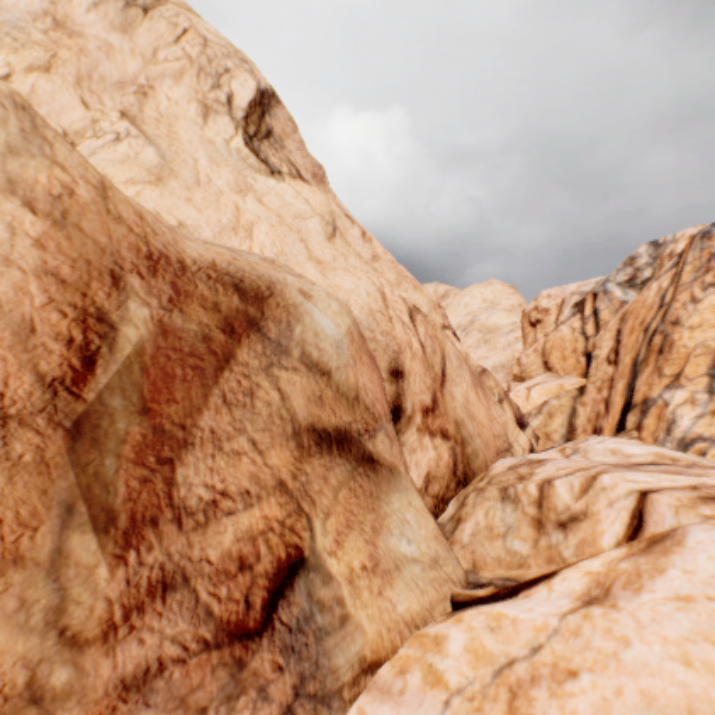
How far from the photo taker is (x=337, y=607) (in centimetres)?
545

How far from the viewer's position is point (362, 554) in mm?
6143

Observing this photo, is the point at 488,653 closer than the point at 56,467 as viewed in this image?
No

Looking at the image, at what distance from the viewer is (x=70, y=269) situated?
4554 mm

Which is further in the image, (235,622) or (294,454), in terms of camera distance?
(294,454)

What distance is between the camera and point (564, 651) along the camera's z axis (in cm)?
439

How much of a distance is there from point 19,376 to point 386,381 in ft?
21.1

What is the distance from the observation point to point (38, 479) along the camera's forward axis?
3.84 meters

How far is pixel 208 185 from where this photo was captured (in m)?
10.7

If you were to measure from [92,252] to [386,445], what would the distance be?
447 centimetres

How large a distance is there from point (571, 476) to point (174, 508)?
499cm

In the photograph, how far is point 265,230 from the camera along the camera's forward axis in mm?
10548

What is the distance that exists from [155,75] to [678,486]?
500 inches

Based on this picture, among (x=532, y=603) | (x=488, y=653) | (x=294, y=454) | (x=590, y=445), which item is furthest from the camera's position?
(x=590, y=445)

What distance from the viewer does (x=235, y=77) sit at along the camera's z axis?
43.5ft

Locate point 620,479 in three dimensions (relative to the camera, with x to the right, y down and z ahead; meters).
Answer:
(3.17, 1.47, 6.21)

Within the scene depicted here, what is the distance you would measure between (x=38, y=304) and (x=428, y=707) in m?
4.60

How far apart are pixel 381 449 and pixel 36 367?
4.57 metres

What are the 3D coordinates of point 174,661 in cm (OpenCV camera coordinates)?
(-132, 223, 416)

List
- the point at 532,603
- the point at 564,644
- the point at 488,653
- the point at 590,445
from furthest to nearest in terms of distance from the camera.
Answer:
the point at 590,445
the point at 532,603
the point at 488,653
the point at 564,644

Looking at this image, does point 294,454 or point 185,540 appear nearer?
point 185,540

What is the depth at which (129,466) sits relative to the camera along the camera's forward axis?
4.44 m

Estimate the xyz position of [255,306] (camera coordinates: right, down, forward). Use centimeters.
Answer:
(-120, -62, 677)
